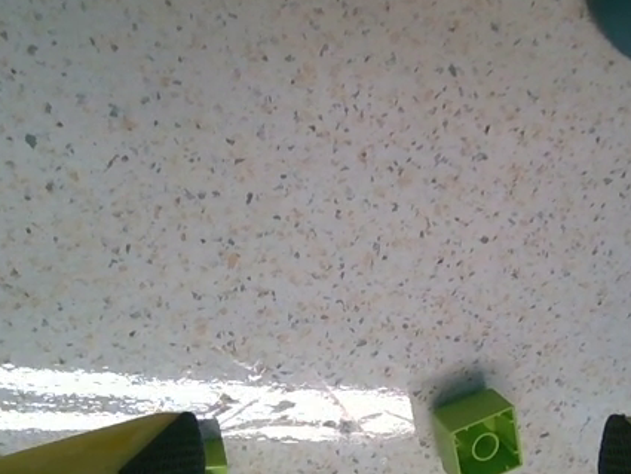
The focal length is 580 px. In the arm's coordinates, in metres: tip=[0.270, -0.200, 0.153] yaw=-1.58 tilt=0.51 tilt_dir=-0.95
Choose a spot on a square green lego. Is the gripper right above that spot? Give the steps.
Square green lego: pixel (478, 437)
Where the gripper would land: (252, 261)
Offset right in the picture ≈ 0.088 m
Offset up in the picture ≈ -0.081 m
Picture right, in the arm's axes = (cos(yaw), sin(yaw)) = (cos(-1.58), sin(-1.58)) = (-0.009, -1.000)
Picture up, in the arm's axes = (-sin(yaw), cos(yaw)) = (1.000, -0.009)
Move = offset right * picture right + offset up * picture up = 0.088 * (-0.009, -1.000) + (-0.081) * (1.000, -0.009) = (-0.082, -0.087) m
New position = tip + move = (0.270, -0.200) + (-0.082, -0.087) = (0.188, -0.287) m
Distance to move = sqrt((-0.082)^2 + (-0.087)^2) = 0.120 m
Lined up (within 0.02 m)? 0.120 >= 0.02, so no
